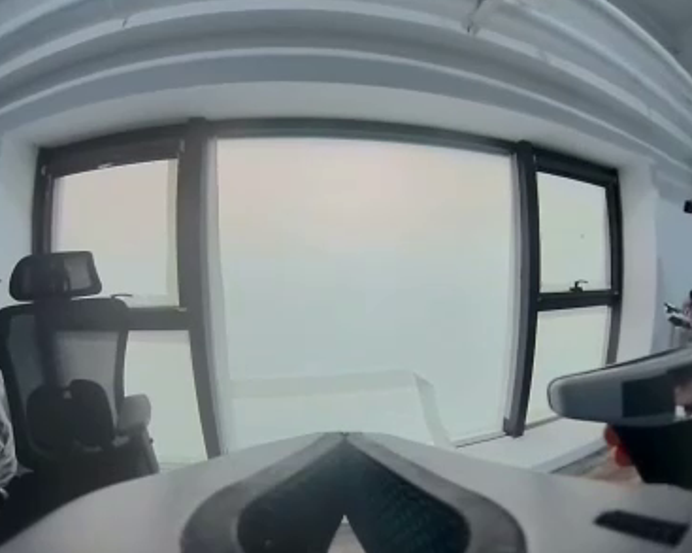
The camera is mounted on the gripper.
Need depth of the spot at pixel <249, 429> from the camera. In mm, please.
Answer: The depth is 1256 millimeters.
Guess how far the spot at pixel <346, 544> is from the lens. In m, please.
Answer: It's 0.856 meters away.
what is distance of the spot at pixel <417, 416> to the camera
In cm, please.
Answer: Roughly 138.5 centimeters from the viewpoint.
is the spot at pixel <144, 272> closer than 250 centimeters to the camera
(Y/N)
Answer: Y
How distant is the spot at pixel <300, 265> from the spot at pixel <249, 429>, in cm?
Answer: Close to 85.3 centimeters.
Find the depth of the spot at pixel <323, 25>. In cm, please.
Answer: 91.1 centimeters or so.
